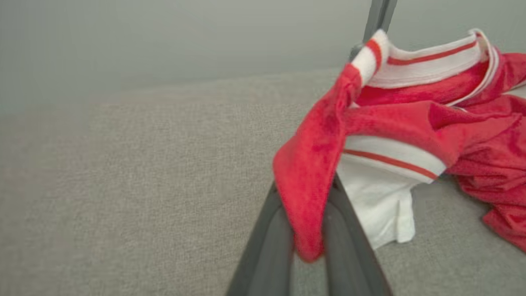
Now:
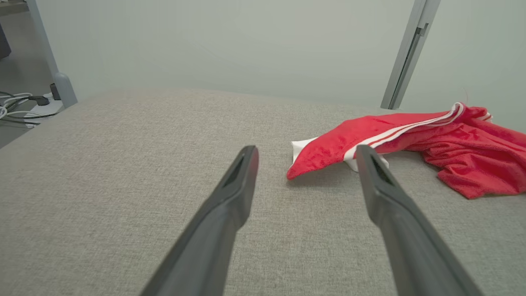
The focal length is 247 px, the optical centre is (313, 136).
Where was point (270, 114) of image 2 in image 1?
[210, 140]
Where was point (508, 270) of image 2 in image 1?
out of view
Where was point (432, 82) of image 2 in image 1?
[423, 1]
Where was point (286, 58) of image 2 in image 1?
[224, 4]
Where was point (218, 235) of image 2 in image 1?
on the gripper
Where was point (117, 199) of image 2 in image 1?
out of view
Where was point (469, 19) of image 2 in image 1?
out of view
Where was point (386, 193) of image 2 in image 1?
on the gripper
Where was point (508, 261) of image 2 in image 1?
out of view
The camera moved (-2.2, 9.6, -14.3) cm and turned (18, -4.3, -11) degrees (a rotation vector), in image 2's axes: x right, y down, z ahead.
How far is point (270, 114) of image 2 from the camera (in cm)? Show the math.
Same point in image 1: (210, 140)
Lens distortion: small
With the camera's turn undone = (210, 140) rotated by (-18, 4.3, 11) degrees = (221, 200)
Disparity in y = 200 - 114 = 86 px
Pixels from centre = 200 - 136 = 64 px
Depth = (focal length · move down - pixels from centre · move ahead) / disparity = (247 · 9.6 - 64 · (-14.3)) / 86 = (2371.2 - (-915.2)) / 86 = 3286.4 / 86 = 38.2 cm
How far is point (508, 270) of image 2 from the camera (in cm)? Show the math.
Same point in image 1: out of view, so can't triangulate
Estimated depth ≈ 20.4 cm
